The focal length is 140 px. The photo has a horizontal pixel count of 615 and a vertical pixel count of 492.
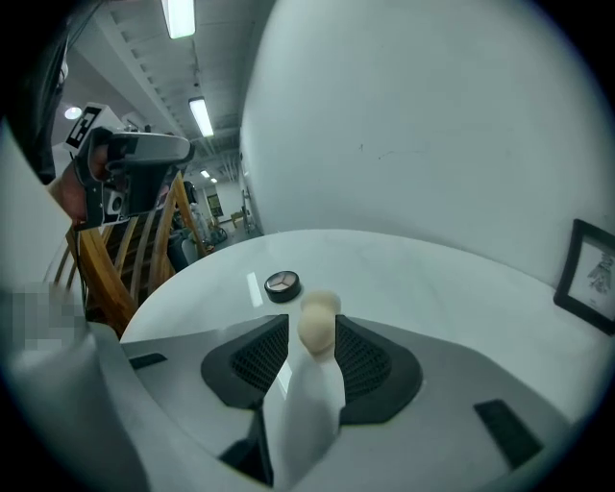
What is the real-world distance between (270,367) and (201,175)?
4.757 meters

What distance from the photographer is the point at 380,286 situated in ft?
0.570

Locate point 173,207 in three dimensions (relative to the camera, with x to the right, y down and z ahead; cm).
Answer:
(-207.4, -61.9, 175.4)

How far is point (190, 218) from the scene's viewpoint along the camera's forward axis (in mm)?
2065

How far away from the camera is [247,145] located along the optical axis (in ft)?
6.087

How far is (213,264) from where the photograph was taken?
325 mm

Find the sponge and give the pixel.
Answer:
(317, 323)

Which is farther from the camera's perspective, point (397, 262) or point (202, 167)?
point (202, 167)

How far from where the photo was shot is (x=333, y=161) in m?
0.446

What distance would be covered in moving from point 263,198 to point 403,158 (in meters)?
1.684

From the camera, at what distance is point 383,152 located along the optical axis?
280mm

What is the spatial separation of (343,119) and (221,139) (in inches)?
143.37

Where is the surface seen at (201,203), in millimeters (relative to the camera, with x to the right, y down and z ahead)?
(-2959, -1225, 3479)

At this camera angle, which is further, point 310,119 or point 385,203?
point 310,119

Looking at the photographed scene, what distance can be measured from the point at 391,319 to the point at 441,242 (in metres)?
0.222

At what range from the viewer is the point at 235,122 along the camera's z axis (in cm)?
221.7

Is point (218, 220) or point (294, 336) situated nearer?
point (294, 336)

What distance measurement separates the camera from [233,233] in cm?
375.9

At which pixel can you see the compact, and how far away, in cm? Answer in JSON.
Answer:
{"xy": [282, 284], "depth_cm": 18.1}
